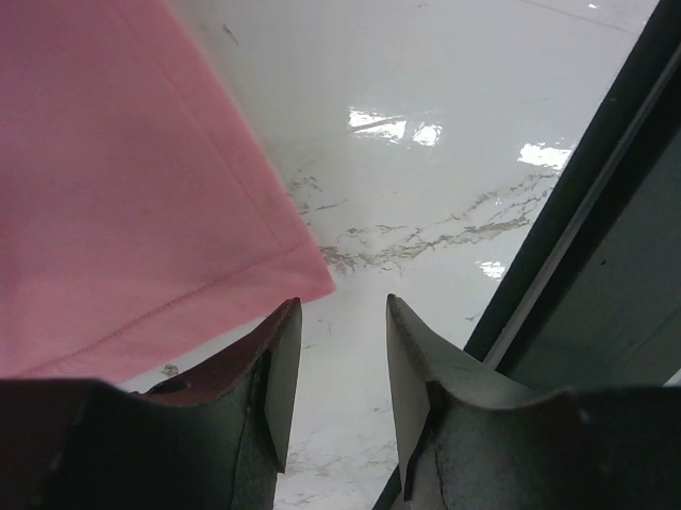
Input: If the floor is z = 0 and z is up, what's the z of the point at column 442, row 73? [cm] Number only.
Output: 0.0
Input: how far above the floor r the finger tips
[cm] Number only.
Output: 2.2
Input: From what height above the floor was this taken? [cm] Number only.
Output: 12.9
